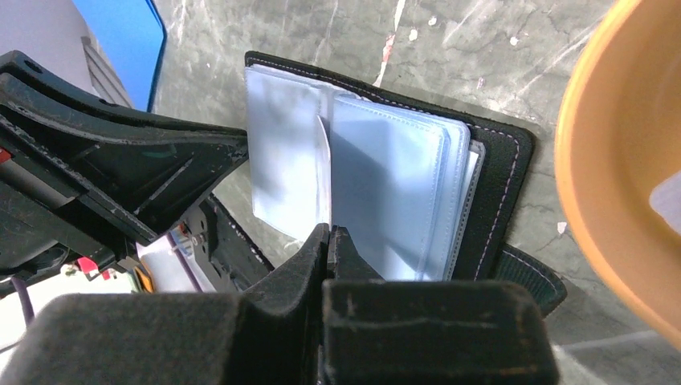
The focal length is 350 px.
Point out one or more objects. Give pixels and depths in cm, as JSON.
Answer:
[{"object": "orange tray", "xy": [613, 153], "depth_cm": 7.6}, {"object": "credit card", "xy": [324, 156], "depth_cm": 16.7}]

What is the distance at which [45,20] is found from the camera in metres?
0.46

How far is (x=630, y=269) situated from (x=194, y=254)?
415mm

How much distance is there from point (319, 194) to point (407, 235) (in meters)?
0.06

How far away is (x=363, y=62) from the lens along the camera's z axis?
0.14 meters

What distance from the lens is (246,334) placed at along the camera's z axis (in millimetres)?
36

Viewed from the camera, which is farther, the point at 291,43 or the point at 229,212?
the point at 229,212

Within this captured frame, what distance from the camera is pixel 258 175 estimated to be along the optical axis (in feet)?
0.71

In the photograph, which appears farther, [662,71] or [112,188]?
[112,188]

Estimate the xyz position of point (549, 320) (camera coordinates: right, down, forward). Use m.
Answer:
(0.070, 0.045, 0.120)

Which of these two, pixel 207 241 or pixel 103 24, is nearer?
pixel 207 241

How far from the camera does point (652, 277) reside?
0.06 m

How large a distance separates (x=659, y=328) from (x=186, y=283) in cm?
51.6

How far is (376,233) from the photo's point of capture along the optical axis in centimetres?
15.5

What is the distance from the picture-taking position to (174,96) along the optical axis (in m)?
0.31

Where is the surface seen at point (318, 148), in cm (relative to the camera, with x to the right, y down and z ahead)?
(-1.4, -2.0, 16.9)

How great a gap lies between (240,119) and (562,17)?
0.20 m

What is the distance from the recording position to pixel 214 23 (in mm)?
223
